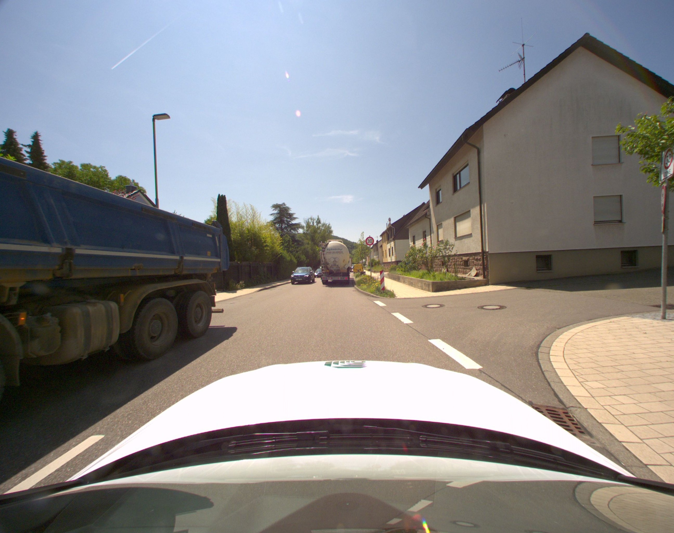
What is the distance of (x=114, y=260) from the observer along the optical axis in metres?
3.64

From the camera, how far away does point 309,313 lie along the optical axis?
330 inches

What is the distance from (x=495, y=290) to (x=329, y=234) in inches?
2281

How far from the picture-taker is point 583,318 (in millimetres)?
5658

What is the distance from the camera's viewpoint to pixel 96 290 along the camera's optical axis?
3.94 metres

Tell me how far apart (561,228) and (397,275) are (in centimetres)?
1197

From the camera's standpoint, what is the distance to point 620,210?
462 inches

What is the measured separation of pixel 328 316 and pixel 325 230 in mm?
58234

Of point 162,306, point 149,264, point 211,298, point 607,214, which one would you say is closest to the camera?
point 149,264

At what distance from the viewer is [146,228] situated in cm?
424

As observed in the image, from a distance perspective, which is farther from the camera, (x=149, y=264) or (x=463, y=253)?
(x=463, y=253)

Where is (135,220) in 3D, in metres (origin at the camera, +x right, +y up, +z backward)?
(-3.29, 0.70, -4.04)

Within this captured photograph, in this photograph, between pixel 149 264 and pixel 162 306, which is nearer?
pixel 149 264

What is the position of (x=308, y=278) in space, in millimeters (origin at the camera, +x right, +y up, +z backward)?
(-3197, -1306, -24219)

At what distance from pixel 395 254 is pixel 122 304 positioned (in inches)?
1420

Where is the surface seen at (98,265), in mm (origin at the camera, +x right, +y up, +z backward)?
(-3255, -2, -3375)

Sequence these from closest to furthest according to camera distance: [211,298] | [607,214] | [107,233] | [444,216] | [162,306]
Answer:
1. [107,233]
2. [162,306]
3. [211,298]
4. [607,214]
5. [444,216]

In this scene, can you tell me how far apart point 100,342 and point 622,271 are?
18.3 m

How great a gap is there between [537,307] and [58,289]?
9750 mm

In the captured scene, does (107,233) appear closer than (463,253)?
Yes

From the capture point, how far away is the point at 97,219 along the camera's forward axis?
335cm

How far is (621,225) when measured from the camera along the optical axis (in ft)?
38.3

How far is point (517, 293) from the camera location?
31.1 feet
